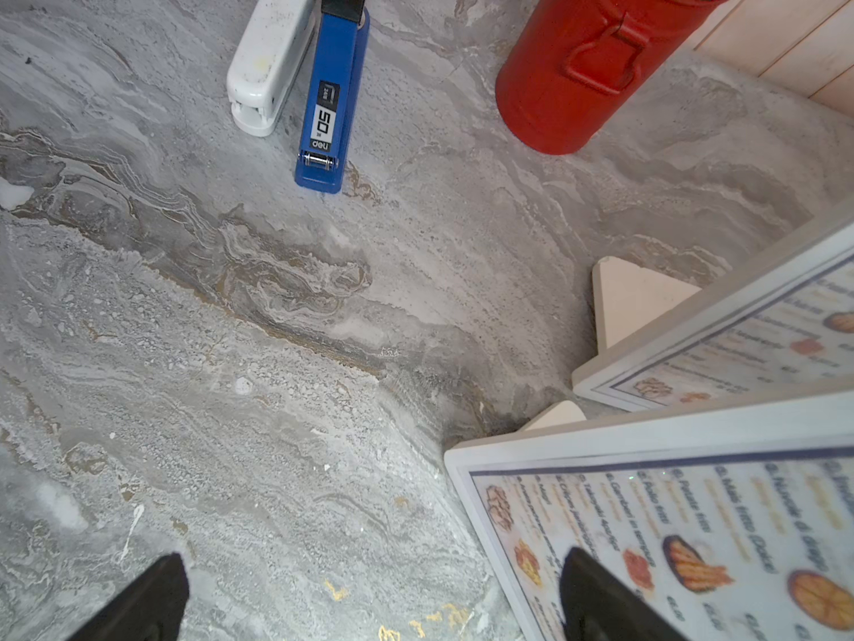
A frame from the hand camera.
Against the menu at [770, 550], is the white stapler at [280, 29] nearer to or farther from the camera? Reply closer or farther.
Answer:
farther
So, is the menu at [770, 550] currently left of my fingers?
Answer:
no
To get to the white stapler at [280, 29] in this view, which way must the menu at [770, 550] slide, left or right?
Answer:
left
